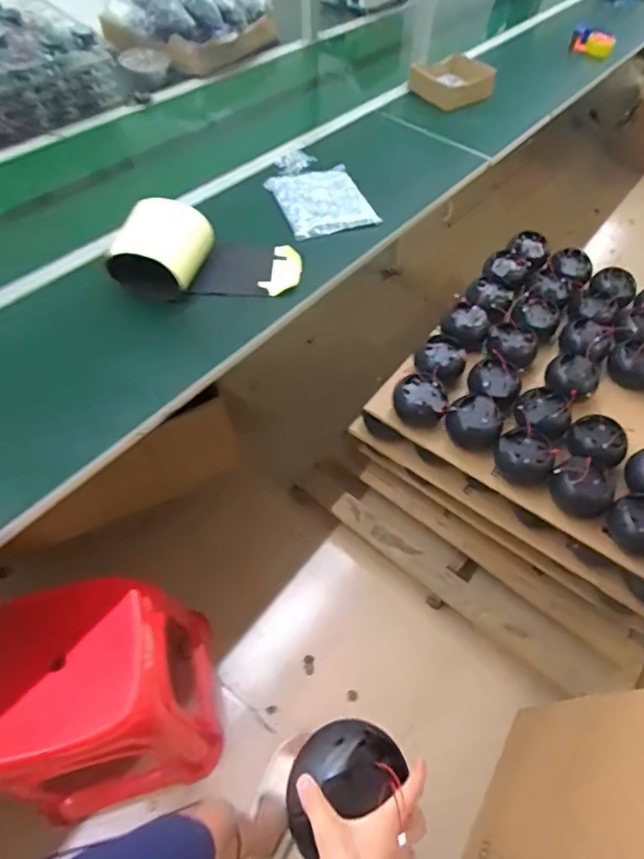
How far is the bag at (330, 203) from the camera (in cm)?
125.9
